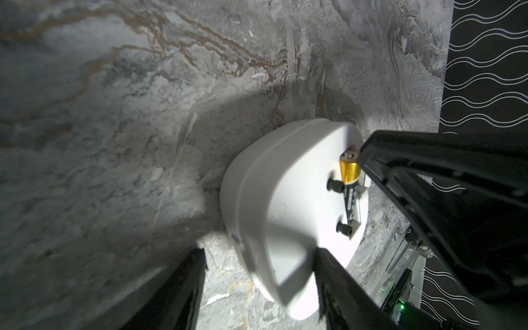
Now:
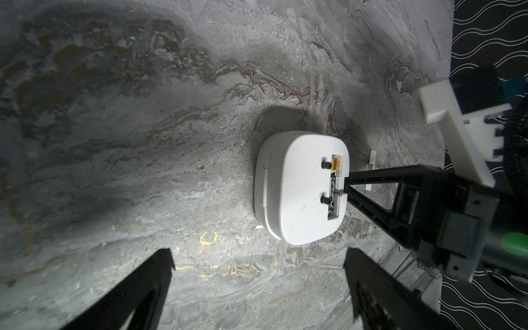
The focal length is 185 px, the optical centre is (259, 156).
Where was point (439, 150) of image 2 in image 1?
[435, 120]
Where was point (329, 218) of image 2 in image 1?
moved
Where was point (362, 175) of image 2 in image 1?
moved
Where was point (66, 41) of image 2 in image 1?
out of view
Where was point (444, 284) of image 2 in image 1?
[428, 252]
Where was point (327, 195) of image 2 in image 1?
moved
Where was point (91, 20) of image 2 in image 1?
out of view
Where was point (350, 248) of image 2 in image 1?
moved
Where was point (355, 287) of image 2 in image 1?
on the gripper
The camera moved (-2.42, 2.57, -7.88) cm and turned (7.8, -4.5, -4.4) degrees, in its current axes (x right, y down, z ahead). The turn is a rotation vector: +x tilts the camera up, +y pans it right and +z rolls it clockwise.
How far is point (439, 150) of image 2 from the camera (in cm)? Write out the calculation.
In image 1: (435, 120)
Lens distortion: small
Without the rotation = (435, 120) rotated by (-7.8, 4.5, 4.4) degrees = (464, 159)
Shift in x = 464 − 439 = 25 px
Pixels from centre = 464 − 259 = 205 px
Depth = (focal length × move right − pixels from centre × move ahead) ÷ shift = (185 × (-2.42) − 205 × (-7.88)) ÷ 25 = (-447.7 − (-1615.4)) ÷ 25 = 1167.7 ÷ 25 = 46.7 cm
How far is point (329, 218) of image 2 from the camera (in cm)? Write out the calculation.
In image 1: it moved, so can't triangulate
Depth by eye ≈ 17.3 cm
